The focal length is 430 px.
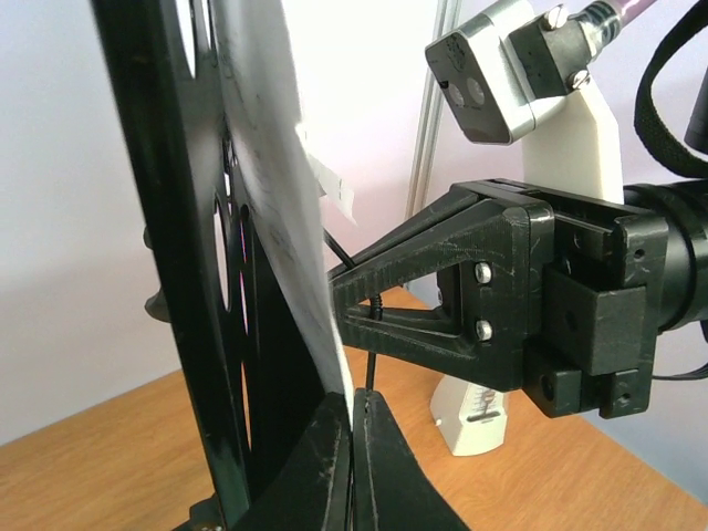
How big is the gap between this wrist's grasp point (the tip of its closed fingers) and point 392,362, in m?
0.762

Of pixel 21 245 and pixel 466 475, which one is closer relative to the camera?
pixel 21 245

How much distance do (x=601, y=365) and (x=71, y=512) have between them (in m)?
0.692

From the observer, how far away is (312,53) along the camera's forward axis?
663 millimetres

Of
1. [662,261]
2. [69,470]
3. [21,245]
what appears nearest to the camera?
[662,261]

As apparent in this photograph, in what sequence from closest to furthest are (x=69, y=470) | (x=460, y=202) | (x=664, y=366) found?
(x=460, y=202)
(x=69, y=470)
(x=664, y=366)

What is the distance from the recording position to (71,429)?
0.666 m

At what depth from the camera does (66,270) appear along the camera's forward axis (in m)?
0.580

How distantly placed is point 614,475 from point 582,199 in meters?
0.717

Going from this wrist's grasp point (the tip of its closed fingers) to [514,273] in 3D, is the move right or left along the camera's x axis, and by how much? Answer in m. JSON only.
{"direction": "right", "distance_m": 0.053}

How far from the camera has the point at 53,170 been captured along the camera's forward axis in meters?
0.520

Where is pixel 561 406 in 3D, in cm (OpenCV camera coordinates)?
(6.6, 4.5, 13.5)

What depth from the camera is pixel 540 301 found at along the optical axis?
0.145 meters

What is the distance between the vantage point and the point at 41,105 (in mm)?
484

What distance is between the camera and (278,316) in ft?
0.348

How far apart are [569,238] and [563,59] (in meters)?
0.053

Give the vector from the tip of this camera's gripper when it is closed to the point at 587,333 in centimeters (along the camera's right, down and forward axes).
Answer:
(6.8, -1.3, 3.0)

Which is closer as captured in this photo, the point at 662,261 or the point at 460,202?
the point at 662,261

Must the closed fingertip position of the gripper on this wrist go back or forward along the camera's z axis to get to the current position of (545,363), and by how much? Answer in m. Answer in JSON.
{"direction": "forward", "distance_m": 0.042}

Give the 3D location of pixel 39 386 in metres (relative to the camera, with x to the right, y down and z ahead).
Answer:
(-0.458, 0.183, 0.630)

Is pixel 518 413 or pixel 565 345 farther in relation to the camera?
pixel 518 413

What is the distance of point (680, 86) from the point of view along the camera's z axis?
548 millimetres

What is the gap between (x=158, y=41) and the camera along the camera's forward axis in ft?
0.144

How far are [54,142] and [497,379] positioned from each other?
0.566 metres

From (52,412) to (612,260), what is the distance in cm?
79.7

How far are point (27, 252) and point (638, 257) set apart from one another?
645 millimetres

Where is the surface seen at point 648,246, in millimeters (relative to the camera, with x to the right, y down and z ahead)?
(81, -4, 117)
